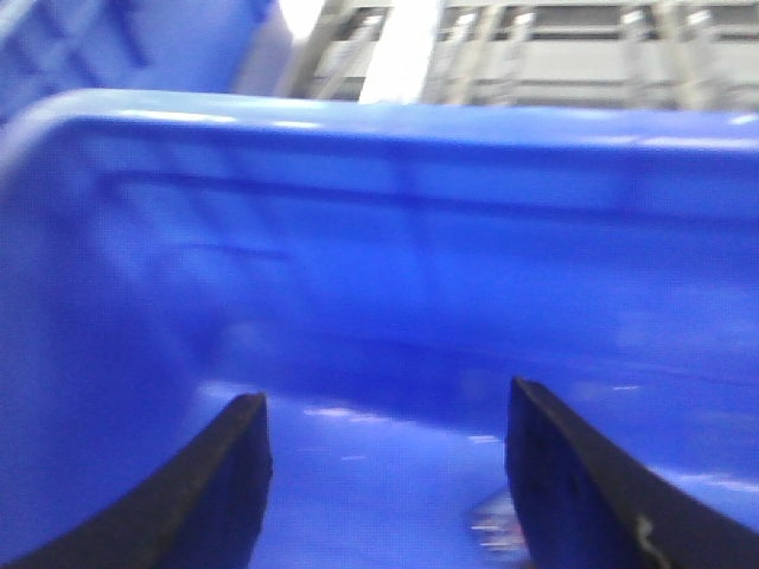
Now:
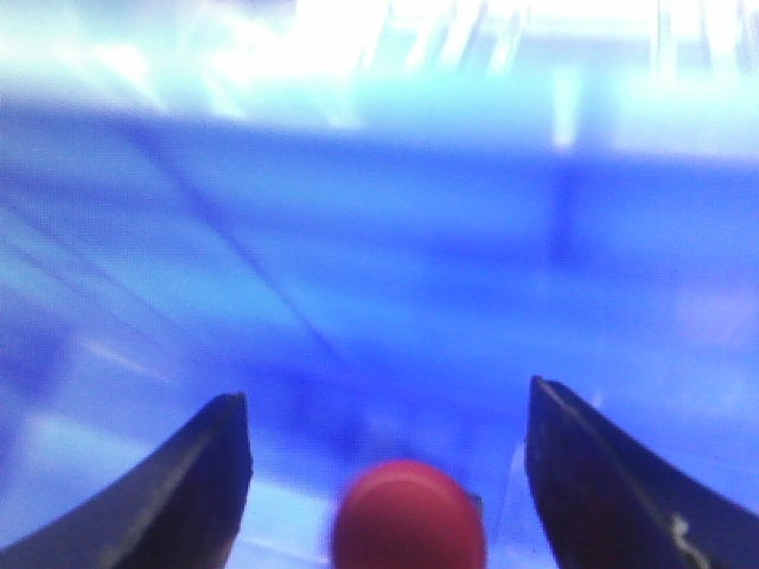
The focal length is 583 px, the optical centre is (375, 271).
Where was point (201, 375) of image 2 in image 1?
[318, 347]
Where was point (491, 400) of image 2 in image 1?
[551, 348]
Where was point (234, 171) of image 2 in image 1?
[427, 167]
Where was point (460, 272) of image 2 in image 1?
[554, 228]
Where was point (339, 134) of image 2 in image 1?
[503, 141]
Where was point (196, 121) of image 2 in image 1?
[417, 137]
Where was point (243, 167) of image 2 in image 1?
[435, 164]
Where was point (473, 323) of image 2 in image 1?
[554, 271]
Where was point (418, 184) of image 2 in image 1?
[542, 168]
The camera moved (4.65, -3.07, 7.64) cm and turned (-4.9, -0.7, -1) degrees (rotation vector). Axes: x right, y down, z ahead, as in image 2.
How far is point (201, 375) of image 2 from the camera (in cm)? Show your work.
Match in image 1: (318, 347)
Lens distortion: small
With the camera's turn undone = (318, 347) rotated by (4.9, 0.7, 1) degrees = (325, 296)
Shift in x = 325 − 201 = 124 px
Pixels from centre = 325 − 375 = -50 px
Depth = (focal length × move right − pixels from centre × move ahead) / shift = (583 × 4.65 − (-50) × 7.64) / 124 = (2710.95 − (-382)) / 124 = 3092.95 / 124 = 24.9 cm
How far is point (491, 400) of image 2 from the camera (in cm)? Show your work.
Match in image 1: (551, 348)
Lens distortion: small
With the camera's turn undone = (551, 348) rotated by (4.9, 0.7, 1) degrees = (556, 301)
Shift in y = 301 − 400 = -99 px
Pixels from centre = 301 − 271 = 30 px
Depth = (focal length × move down − pixels from centre × move ahead) / shift = (583 × (-3.07) − 30 × 7.64) / (-99) = (-1789.81 − 229.2) / (-99) = -2019.01 / (-99) = 20.4 cm
